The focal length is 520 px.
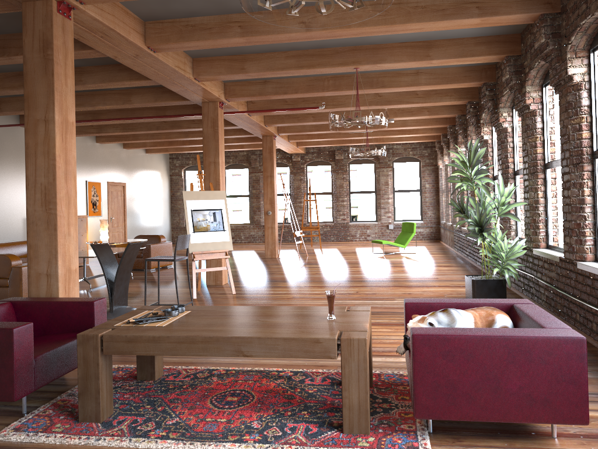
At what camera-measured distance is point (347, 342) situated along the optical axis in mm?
2872

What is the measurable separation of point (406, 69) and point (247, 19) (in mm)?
3422

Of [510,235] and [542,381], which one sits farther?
[510,235]

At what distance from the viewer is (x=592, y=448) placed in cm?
267

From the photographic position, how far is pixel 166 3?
5.28 m

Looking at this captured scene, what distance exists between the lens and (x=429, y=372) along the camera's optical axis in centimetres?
271

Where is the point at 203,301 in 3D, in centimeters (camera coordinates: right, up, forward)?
(-132, -140, 717)

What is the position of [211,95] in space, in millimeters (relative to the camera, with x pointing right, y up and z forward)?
(-1388, 1665, 8170)

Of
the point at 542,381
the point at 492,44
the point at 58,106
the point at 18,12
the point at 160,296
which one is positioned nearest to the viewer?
the point at 542,381

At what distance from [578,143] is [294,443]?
12.9 feet

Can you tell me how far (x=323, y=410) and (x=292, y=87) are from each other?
6.13 meters

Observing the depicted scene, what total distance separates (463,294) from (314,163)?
11.2 meters

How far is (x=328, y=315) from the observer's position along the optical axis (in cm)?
336

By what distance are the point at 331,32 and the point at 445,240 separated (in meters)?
11.2

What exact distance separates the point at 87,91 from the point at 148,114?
1.56 meters

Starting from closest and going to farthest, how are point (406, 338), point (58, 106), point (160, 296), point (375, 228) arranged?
point (406, 338), point (58, 106), point (160, 296), point (375, 228)

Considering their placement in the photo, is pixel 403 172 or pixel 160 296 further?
pixel 403 172

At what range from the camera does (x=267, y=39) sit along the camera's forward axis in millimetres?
5667

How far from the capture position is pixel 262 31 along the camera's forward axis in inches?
219

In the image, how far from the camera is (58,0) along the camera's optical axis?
437 cm

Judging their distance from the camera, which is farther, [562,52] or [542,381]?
[562,52]

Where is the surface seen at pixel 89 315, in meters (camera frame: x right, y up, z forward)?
(-1.63, -0.89, 4.01)

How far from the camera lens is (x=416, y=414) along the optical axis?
2723mm
